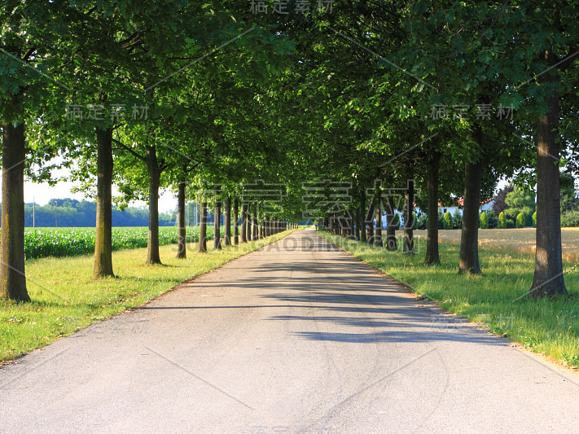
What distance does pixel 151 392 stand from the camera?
4998 millimetres

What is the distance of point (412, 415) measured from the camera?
4.35 m

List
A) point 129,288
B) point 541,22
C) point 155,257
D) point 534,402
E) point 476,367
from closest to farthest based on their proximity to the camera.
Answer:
1. point 534,402
2. point 476,367
3. point 541,22
4. point 129,288
5. point 155,257

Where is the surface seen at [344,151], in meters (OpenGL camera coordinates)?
(2.60, 3.11, -23.18)

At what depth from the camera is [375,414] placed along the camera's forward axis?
4.37 m

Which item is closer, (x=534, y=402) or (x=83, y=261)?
(x=534, y=402)

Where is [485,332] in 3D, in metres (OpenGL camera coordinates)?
(3.25, -1.92, -8.04)

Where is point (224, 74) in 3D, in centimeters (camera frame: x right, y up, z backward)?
(-156, 342, -1166)

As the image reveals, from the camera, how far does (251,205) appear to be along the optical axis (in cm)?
4595

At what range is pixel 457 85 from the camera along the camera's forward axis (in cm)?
951

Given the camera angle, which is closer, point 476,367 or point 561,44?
point 476,367

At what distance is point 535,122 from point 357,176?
12967 mm

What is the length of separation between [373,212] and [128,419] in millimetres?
35678

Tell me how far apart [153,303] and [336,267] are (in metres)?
11.2

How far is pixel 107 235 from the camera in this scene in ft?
49.8

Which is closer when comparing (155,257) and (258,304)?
(258,304)

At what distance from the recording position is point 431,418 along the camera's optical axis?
14.1 ft

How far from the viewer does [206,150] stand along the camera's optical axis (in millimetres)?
21813

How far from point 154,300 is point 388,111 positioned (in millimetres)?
9710

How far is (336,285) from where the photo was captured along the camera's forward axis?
48.0 feet

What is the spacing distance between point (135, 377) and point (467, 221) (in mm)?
12582

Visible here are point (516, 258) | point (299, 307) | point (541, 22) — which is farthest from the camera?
point (516, 258)

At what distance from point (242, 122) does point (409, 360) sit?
1303 centimetres
